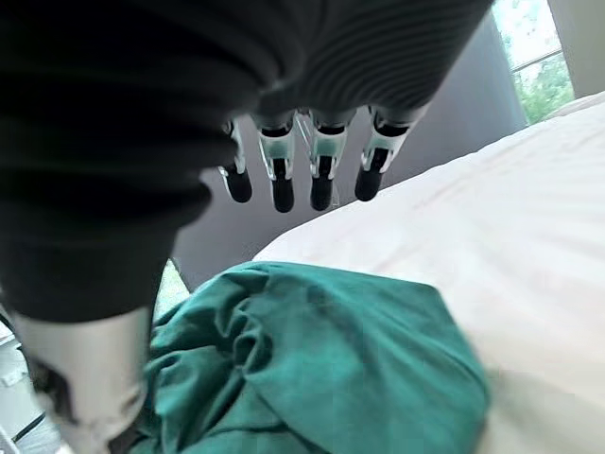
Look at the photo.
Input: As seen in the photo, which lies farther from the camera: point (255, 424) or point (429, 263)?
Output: Point (429, 263).
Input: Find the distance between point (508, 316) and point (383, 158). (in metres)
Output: ~0.144 metres.
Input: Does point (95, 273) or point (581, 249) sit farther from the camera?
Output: Point (581, 249).
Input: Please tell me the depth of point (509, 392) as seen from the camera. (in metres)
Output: ~0.146 metres.
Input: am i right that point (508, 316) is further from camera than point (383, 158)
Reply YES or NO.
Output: YES.
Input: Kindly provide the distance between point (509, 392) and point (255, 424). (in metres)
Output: ~0.124 metres.
